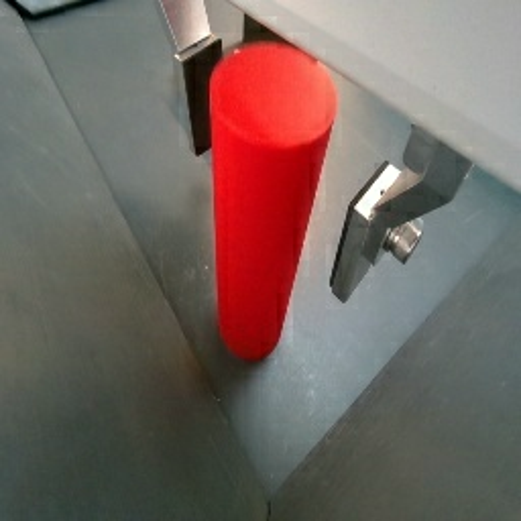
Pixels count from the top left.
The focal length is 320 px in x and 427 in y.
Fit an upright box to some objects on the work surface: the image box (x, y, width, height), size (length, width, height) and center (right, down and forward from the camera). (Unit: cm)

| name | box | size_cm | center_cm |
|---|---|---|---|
| red cylinder | [210, 43, 126, 317] | [4.9, 4.5, 15.0] | [-0.1, -0.6, 18.3] |

